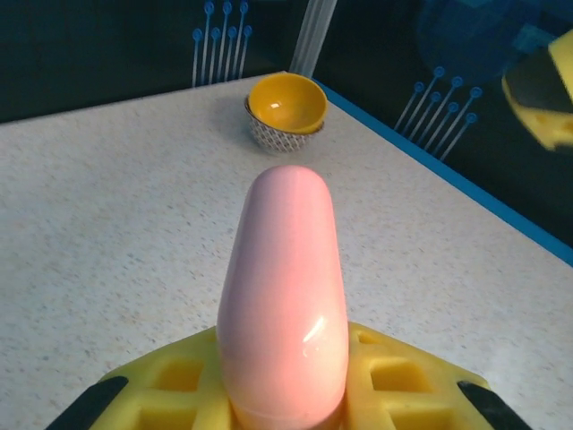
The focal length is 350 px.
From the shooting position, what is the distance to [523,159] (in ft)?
1.91

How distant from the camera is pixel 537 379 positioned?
37.0 centimetres

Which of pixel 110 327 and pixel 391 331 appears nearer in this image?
pixel 110 327

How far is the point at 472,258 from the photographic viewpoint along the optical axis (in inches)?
19.02

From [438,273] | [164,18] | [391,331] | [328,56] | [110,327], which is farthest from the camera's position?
[328,56]

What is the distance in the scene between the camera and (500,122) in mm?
582

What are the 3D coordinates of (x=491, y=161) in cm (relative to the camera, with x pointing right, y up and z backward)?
(36.5, 9.4, -61.4)

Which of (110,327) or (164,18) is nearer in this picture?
(110,327)

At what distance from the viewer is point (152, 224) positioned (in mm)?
378

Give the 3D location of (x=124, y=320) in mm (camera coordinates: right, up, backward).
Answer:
(-141, -91, -299)

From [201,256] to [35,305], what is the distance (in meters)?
0.15

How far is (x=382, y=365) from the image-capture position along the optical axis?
0.222ft

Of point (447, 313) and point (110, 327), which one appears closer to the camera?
point (110, 327)

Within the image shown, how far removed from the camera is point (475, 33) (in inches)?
21.94

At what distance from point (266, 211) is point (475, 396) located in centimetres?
4.8

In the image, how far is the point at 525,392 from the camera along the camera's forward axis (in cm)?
35.5

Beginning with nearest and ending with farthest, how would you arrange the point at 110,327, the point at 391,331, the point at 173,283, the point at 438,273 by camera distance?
the point at 110,327 < the point at 173,283 < the point at 391,331 < the point at 438,273

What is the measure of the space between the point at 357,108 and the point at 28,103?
0.58 metres

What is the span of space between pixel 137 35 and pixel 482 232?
0.58m

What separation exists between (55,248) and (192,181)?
0.17 metres

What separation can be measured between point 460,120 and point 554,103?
562 millimetres

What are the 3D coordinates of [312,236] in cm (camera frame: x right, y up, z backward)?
(0.5, -0.4, -6.6)

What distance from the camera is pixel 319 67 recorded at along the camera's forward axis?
77.5 cm
